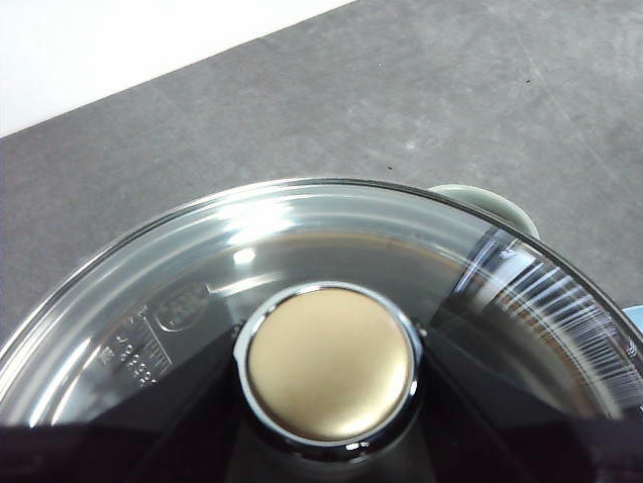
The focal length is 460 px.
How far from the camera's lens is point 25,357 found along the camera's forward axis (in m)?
0.15

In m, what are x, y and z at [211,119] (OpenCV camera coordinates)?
(-0.116, -0.128, 0.485)

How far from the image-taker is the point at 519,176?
42.2cm

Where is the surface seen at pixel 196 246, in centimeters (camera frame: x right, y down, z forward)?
(-4.9, 0.2, 18.2)

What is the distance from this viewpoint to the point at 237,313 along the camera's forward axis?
0.575 feet

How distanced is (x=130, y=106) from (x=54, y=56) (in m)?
0.08

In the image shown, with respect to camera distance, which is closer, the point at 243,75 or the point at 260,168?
the point at 260,168

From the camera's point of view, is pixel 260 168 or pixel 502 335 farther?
pixel 260 168

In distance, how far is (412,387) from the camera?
9.7 centimetres

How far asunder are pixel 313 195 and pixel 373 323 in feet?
0.32

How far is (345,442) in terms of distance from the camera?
0.09m

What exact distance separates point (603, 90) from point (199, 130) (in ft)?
1.45

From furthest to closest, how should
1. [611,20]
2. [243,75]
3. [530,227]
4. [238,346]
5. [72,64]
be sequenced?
[611,20] > [243,75] > [72,64] > [530,227] > [238,346]

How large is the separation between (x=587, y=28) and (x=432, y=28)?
0.20m

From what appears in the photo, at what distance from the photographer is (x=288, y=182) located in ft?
0.64

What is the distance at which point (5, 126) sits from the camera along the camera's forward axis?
471 millimetres

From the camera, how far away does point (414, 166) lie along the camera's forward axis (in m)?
0.43

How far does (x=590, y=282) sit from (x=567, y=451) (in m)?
0.12

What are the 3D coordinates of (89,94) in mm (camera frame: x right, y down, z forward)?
(-252, -160, 505)

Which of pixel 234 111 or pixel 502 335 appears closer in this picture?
pixel 502 335

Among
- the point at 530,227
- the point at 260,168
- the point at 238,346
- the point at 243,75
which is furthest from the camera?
the point at 243,75

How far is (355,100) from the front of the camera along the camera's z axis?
50.4 centimetres
